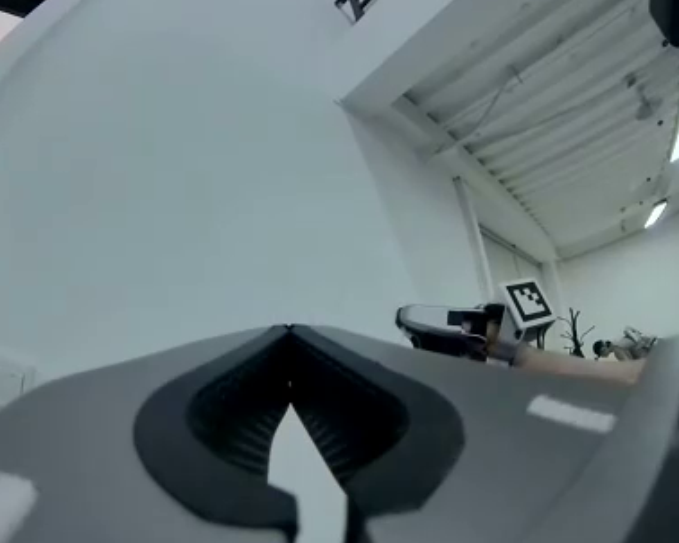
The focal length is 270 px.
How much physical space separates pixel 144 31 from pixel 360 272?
3.548 ft

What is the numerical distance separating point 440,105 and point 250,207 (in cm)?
143.0

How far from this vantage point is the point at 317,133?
916 mm

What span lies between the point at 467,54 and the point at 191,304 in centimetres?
166.1

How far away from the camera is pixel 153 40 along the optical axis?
1.678 feet

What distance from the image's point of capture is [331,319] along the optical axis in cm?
79.8

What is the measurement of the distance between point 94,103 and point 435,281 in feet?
4.646

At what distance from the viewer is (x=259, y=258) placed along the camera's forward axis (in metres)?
0.673

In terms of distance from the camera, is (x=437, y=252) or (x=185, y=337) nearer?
(x=185, y=337)

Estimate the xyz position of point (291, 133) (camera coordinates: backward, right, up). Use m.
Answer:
(-0.830, -0.155, 0.465)

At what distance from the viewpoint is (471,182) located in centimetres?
193.7

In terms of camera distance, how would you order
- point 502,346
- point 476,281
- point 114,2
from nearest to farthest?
point 502,346, point 114,2, point 476,281

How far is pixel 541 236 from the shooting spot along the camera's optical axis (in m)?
3.436

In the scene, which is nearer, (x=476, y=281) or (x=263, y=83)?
(x=263, y=83)

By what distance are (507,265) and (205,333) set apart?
3176 millimetres

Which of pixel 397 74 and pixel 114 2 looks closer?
pixel 114 2

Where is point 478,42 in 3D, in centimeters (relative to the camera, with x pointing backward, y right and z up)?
(-102.1, 77.7, 109.9)

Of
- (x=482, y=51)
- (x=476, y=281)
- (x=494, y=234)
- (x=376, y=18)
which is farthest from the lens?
(x=494, y=234)

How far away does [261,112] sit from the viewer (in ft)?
2.485

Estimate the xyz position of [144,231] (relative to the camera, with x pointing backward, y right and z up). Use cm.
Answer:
(-48.7, -41.3, 6.7)

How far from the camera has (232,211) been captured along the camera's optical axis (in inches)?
25.20

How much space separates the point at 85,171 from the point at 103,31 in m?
0.502

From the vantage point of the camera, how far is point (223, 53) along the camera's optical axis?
690 mm
